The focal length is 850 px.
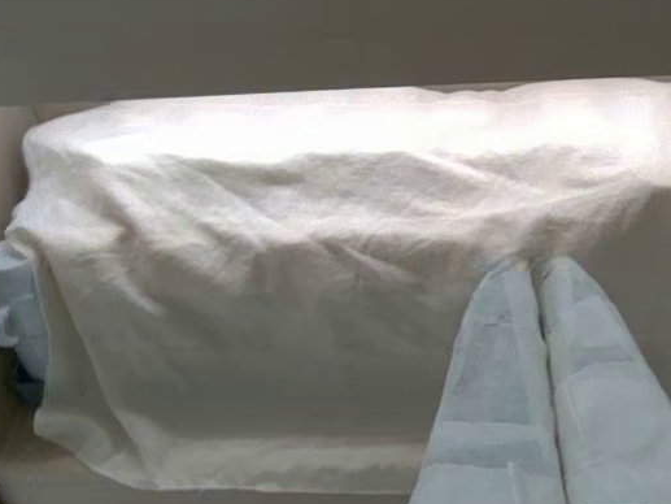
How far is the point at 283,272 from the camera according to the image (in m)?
0.82

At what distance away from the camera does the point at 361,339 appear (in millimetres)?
822

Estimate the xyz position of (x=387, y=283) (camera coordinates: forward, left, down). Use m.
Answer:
(0.801, -0.051, 0.031)

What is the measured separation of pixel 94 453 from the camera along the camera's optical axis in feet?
2.90

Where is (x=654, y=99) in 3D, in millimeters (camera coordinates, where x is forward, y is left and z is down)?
(835, -324, -155)

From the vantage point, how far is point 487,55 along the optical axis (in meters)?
0.54

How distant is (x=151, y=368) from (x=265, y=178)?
221 mm

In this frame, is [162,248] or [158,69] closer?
[158,69]

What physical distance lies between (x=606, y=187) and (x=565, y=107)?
0.427ft

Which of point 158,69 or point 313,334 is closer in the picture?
point 158,69

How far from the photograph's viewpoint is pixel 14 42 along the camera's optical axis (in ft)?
1.90

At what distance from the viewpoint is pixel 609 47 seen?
524mm

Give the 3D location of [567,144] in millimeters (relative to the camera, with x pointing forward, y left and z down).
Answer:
(810, -226, -104)

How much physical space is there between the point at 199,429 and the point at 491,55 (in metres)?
0.51

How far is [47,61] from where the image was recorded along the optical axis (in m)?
0.59

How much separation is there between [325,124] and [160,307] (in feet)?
0.82

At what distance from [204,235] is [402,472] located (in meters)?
0.30

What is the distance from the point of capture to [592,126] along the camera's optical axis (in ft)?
2.71

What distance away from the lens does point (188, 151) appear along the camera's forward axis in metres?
0.90

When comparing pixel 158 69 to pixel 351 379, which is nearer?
pixel 158 69

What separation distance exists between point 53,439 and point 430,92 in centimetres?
52.7
